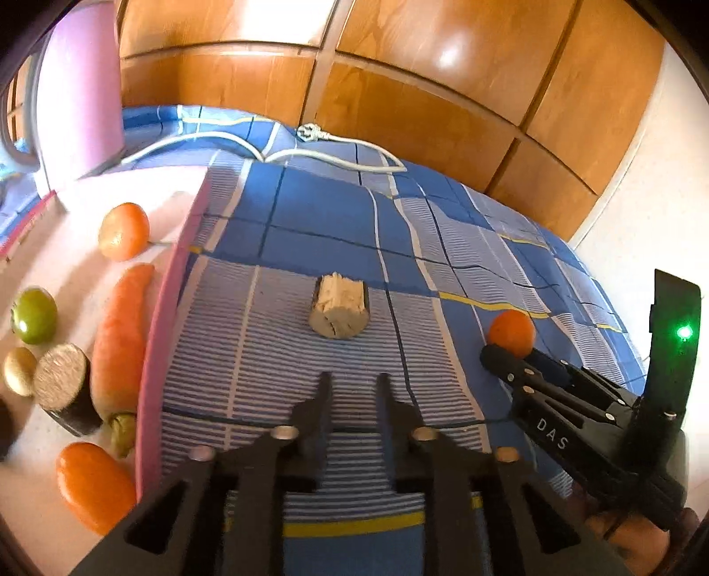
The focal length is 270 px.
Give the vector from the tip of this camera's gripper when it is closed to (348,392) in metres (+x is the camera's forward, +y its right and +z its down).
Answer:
(0.004, -0.001, 0.008)

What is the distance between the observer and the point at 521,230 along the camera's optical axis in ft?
1.344

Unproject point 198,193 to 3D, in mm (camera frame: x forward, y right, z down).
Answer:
(156, -107, -81)

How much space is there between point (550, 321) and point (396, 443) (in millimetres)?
276

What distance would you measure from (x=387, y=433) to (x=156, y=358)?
0.095 metres

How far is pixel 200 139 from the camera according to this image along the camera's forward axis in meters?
0.283

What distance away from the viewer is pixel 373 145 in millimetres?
352

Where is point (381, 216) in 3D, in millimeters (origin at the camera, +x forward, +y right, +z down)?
(265, 31, -93)

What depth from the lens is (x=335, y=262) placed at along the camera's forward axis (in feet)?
0.659

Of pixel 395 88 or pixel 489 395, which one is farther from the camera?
pixel 395 88

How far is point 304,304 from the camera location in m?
0.165

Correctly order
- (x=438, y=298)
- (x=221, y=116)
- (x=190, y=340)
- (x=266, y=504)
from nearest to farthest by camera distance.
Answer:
1. (x=266, y=504)
2. (x=190, y=340)
3. (x=438, y=298)
4. (x=221, y=116)

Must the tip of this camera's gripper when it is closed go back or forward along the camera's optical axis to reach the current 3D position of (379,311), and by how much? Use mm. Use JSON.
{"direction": "forward", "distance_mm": 51}

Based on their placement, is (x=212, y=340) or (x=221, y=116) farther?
(x=221, y=116)

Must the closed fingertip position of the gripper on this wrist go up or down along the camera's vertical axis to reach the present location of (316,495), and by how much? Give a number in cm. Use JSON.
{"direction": "down", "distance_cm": 4.5}

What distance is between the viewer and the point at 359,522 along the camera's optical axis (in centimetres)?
9.1

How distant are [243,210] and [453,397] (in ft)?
0.702

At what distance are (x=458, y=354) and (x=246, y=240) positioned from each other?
17.3 centimetres

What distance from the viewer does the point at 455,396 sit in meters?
0.151

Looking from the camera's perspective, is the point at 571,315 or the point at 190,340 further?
the point at 571,315

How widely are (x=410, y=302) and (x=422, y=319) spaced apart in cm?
1.7

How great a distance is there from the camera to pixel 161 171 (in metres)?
0.162

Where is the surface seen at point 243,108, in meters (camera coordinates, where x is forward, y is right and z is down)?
(0.320, -0.172, -0.319)

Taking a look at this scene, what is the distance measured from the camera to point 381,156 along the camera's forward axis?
0.355 m

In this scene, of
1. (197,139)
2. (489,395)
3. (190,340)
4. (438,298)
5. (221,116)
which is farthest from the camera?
(221,116)

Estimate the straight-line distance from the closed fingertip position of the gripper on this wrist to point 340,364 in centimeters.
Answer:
1.6

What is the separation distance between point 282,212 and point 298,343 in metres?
0.132
